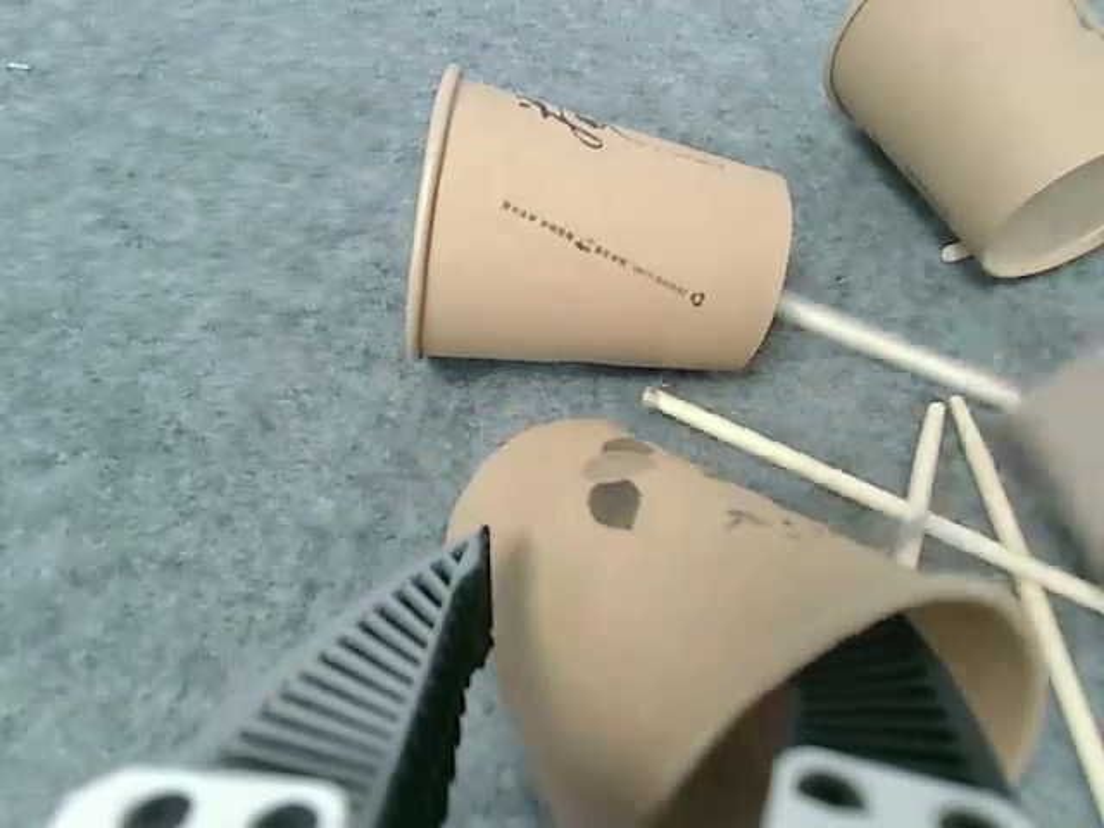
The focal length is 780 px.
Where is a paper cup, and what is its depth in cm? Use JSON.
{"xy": [580, 240], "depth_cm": 17.6}
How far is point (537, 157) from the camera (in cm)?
17.5
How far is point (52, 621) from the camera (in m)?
0.184
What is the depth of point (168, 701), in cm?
17.5
